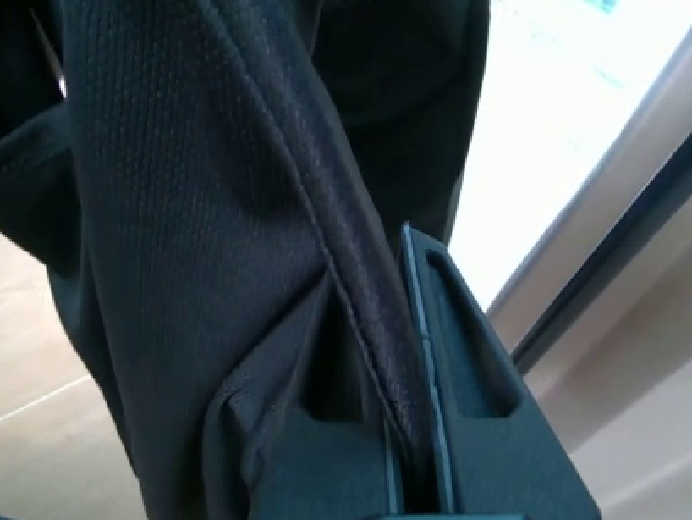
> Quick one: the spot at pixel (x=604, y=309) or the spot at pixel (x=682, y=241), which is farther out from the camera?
The spot at pixel (x=604, y=309)
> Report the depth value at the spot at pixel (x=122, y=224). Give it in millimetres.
105 mm
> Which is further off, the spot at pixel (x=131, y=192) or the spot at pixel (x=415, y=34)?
The spot at pixel (x=415, y=34)
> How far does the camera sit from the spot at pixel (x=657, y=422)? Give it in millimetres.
584 mm
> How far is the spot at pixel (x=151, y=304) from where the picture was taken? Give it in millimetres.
113 mm
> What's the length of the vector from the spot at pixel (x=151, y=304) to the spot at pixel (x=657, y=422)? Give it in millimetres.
628 mm
